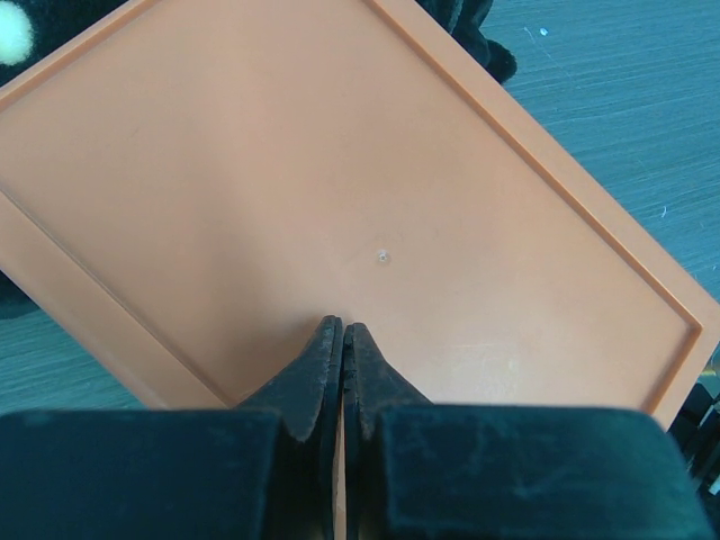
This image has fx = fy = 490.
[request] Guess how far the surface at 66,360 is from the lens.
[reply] about 31.9 centimeters
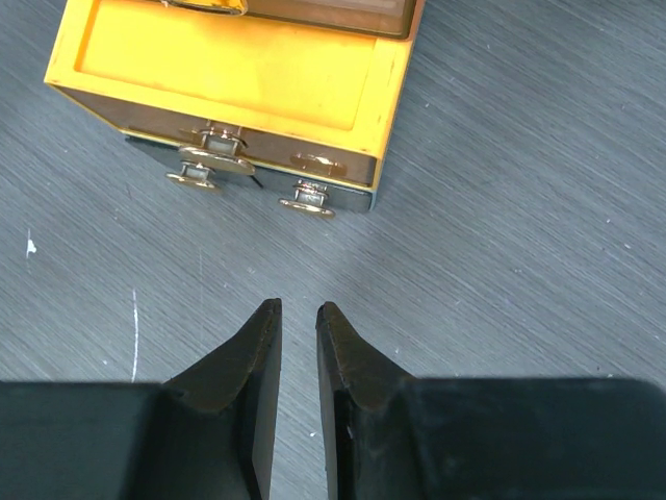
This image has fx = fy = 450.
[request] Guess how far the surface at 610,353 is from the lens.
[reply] about 32.1 centimeters
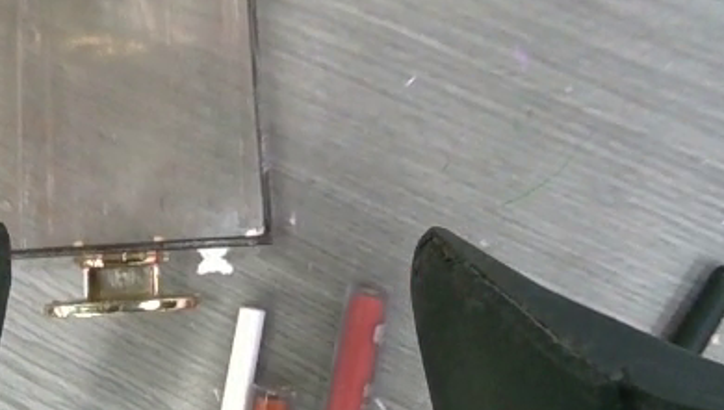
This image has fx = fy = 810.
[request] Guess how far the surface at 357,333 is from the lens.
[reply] about 23.1 centimeters
